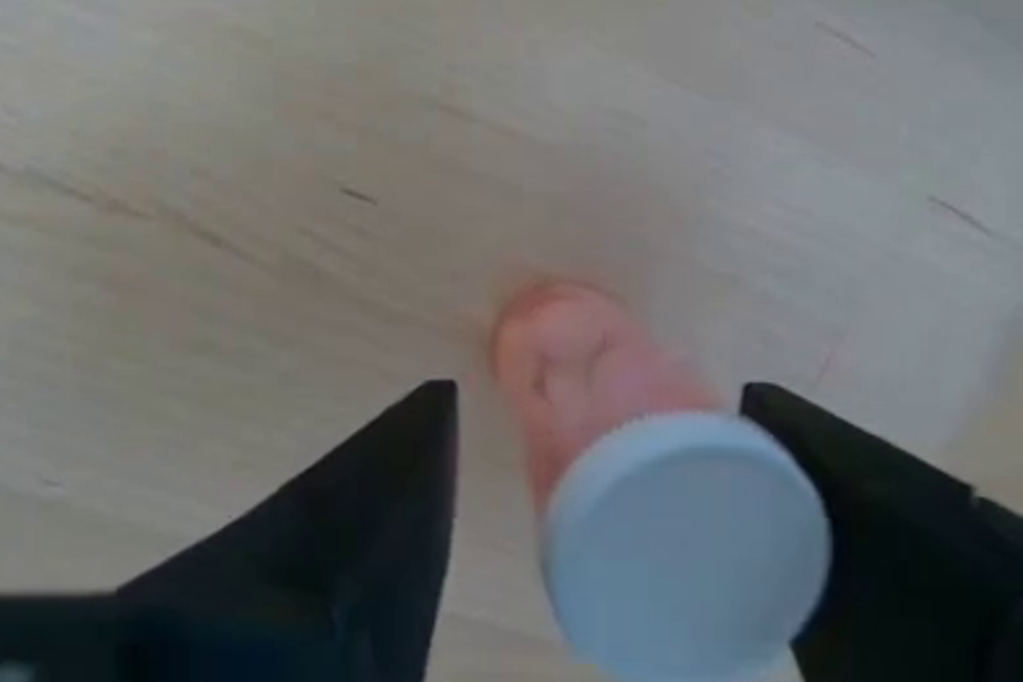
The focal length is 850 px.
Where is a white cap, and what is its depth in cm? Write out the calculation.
Pixel: (688, 527)
Opposite edges: (545, 550), (829, 550)
Span in pixels = 829 − 545 = 284 px
Physical span ≈ 2.6 cm
Distance = focal length × physical span / span in pixels = 850 × 2.6 / 284 = 7.8 cm
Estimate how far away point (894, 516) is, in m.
0.069
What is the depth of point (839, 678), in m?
0.079
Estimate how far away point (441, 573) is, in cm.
9.5
